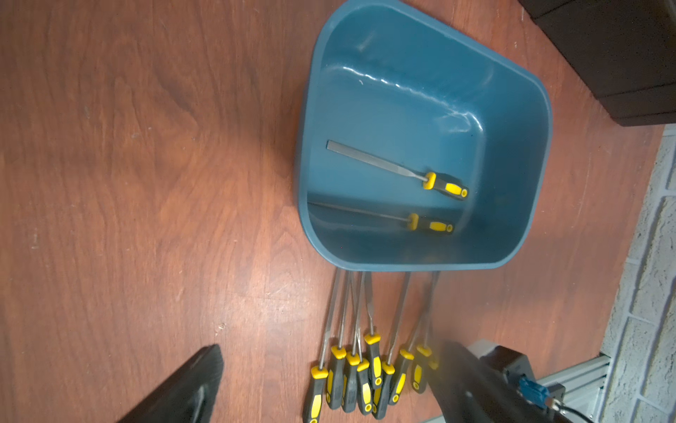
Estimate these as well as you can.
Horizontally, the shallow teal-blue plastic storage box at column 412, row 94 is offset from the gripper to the right.
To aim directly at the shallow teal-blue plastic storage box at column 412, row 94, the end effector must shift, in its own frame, up.
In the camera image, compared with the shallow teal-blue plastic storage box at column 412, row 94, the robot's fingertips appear lower.
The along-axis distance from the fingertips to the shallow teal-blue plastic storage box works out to 0.200 m.
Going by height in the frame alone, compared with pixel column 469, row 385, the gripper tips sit higher.
